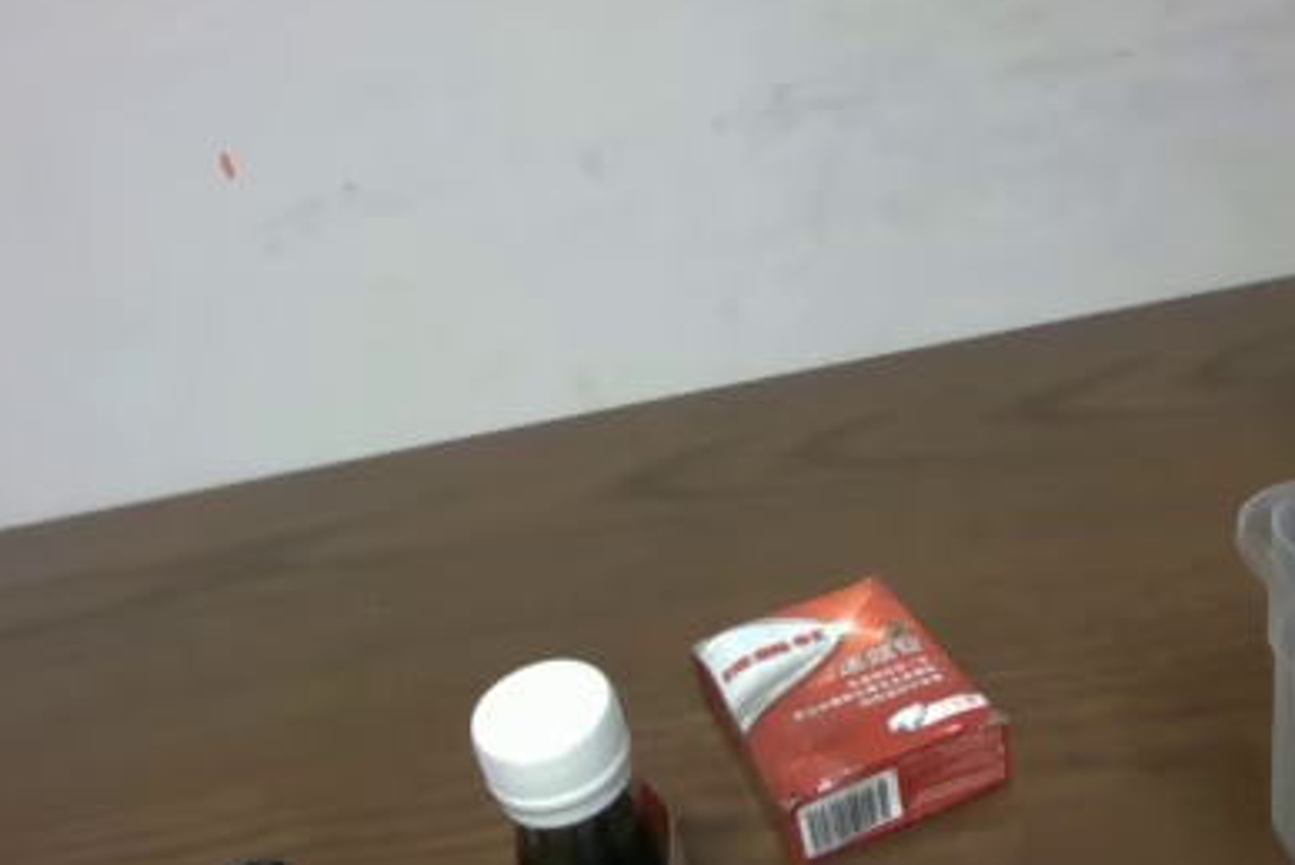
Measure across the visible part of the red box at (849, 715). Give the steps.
True size ≈ 6.9 cm
Edges: (746, 758), (959, 671)
Size in pixels = √((959 − 746)² + (758 − 671)²) = 230 px
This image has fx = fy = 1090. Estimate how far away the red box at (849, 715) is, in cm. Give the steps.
Depth = focal length × true size ÷ size in pixels = 1090 × 6.9 ÷ 230 = 32.7 cm
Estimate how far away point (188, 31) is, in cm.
49.9
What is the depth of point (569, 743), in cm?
21.7
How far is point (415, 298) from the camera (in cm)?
57.3
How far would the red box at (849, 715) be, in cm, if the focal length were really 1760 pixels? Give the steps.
Depth = focal length × true size ÷ size in pixels = 1760 × 6.9 ÷ 230 = 52.8 cm
